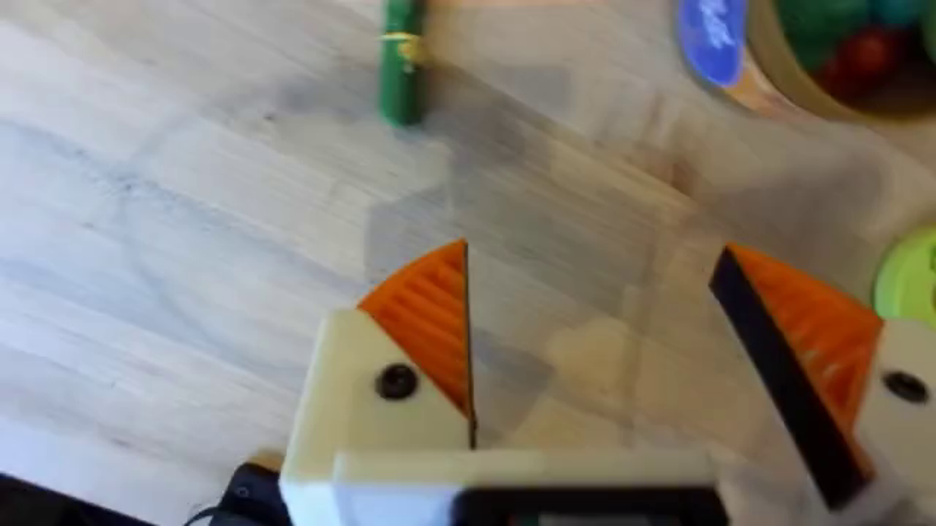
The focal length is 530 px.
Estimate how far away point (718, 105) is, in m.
0.344
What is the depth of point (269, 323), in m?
0.332
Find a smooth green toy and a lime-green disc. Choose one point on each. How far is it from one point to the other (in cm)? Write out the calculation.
Smooth green toy: pixel (404, 53), depth ≈ 29.6 cm
Lime-green disc: pixel (904, 285), depth ≈ 36.0 cm
Gap across the image ≈ 35.6 cm
Depth gap = 36.0 - 29.6 = 6.4 cm
Distance = sqrt(gap across the image^2 + depth gap^2) = sqrt(35.6^2 + 6.4^2) = 36.2 cm
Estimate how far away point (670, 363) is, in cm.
36.2
